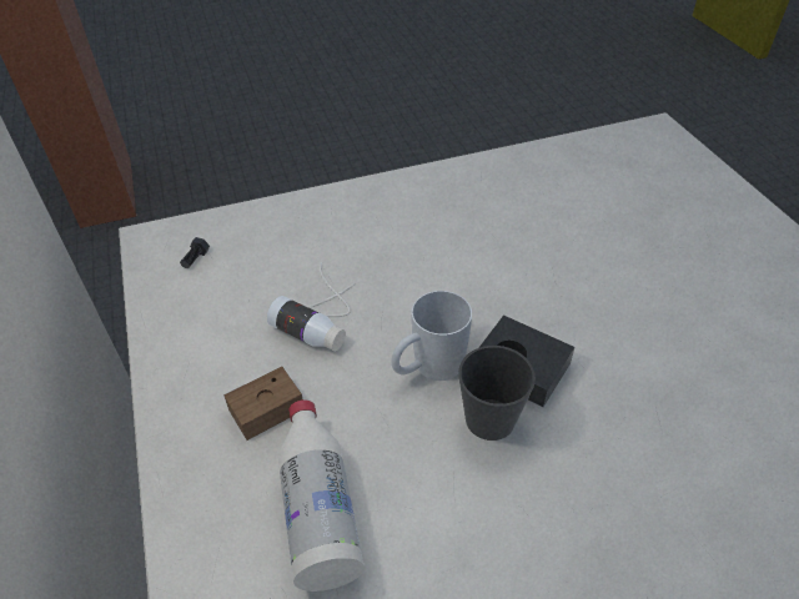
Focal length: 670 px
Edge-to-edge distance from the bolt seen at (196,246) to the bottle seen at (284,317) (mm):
173
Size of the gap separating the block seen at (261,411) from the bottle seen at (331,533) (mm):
14
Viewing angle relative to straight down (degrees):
44
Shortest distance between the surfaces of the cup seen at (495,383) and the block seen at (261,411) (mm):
186
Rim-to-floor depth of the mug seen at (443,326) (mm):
89
